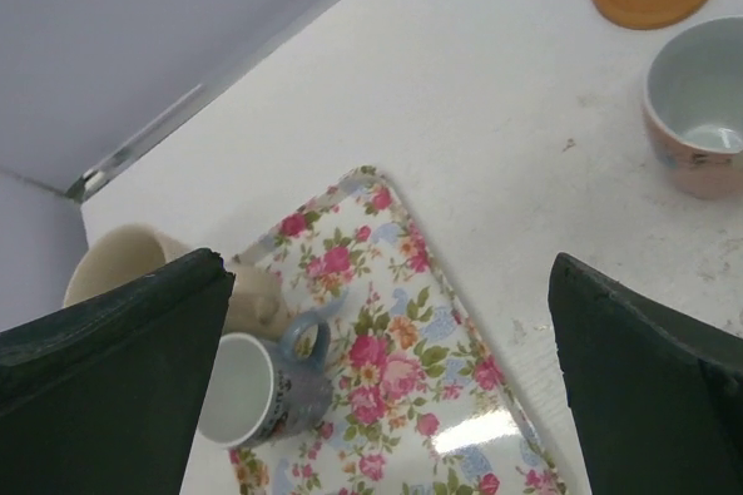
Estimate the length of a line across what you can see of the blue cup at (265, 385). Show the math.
Actual size ~ 6.5 cm
Edge pixels: (252, 336), (280, 436)
Size in the image = sqrt((280 - 252)**2 + (436 - 336)**2) = 104 px
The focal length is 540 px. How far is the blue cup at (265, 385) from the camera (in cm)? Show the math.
Depth = focal length * actual size / size in the image = 540 * 6.5 / 104 = 33.8 cm
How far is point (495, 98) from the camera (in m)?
0.44
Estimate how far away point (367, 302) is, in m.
0.42
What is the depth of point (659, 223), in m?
0.36
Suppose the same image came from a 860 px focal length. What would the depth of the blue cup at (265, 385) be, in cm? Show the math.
Depth = focal length * actual size / size in the image = 860 * 6.5 / 104 = 53.8 cm
